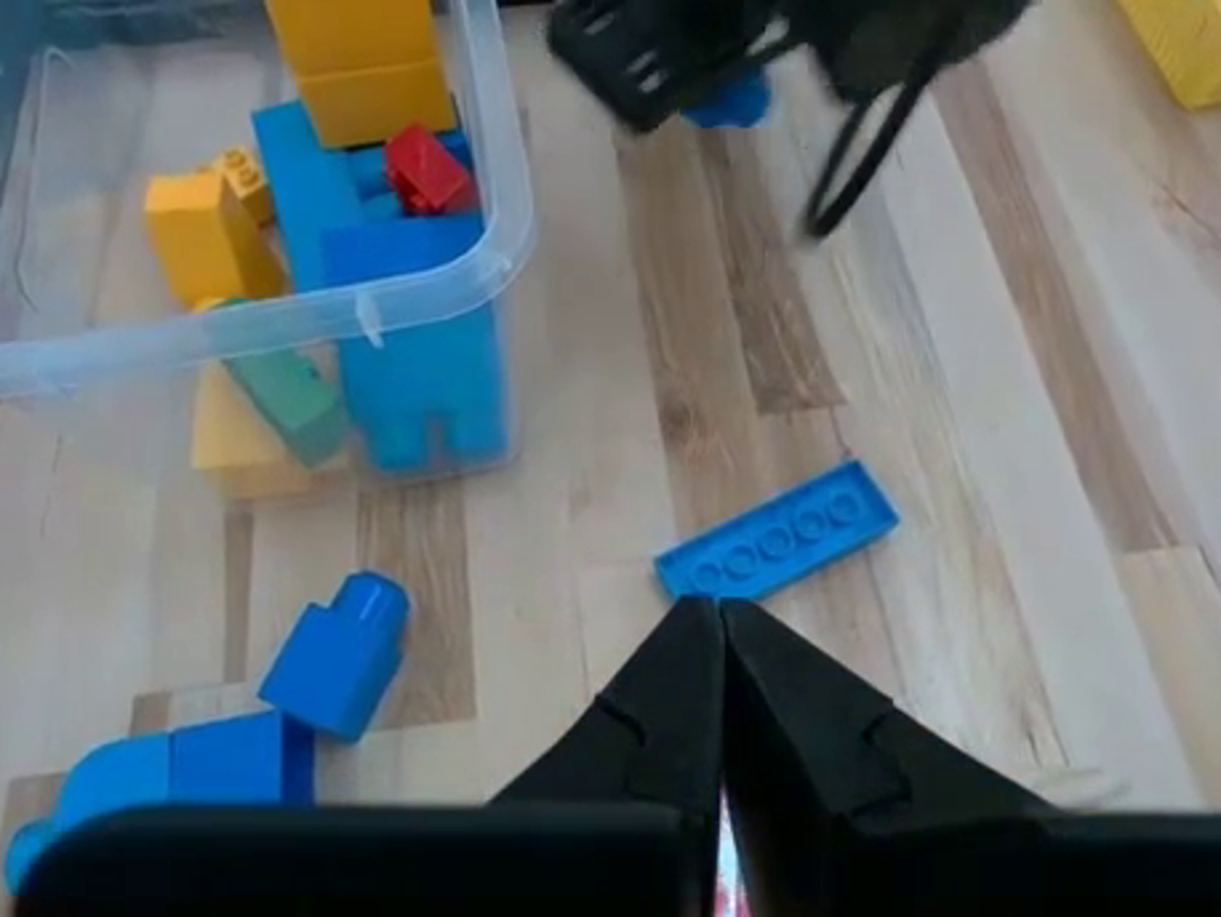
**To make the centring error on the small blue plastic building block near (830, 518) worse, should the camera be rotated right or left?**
left

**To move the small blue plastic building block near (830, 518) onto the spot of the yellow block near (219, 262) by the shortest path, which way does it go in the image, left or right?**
left

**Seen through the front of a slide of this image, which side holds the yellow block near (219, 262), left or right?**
left

